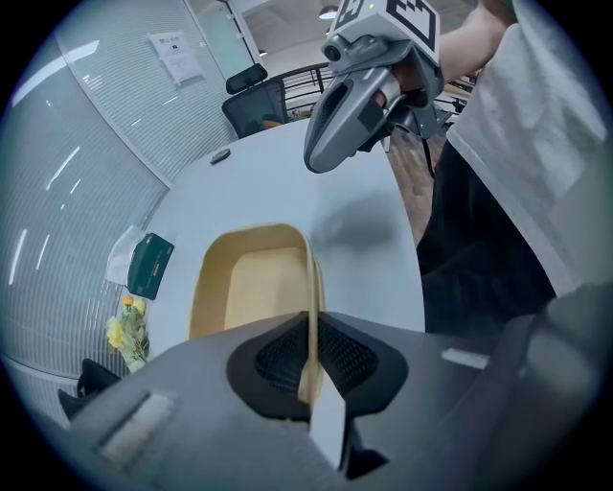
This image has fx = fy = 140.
> 4 inches — is pixel (353,350) closer than that to the camera?
Yes
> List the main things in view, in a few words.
Table, container, tissue box, flowers, chair, grippers, person
> The tubs at (244,287) vs pixel (347,232): is the first one nearer the camera?
Yes
> Distance of pixel (353,350) relative to the tubs at (244,287), in inches? Digits only.
5.0
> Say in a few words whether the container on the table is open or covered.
Open at the top
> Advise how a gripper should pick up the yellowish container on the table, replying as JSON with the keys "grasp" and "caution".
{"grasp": "pinch one side wall at the rim, with a jaw on each side of it", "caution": "lift slowly and keep it level so it doesn't tip or twist"}
> Check which of pixel (326,270) and pixel (222,300) is farther from the camera.
pixel (326,270)
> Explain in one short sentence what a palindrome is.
A palindrome is a word or phrase that reads the same forwards and backwards.
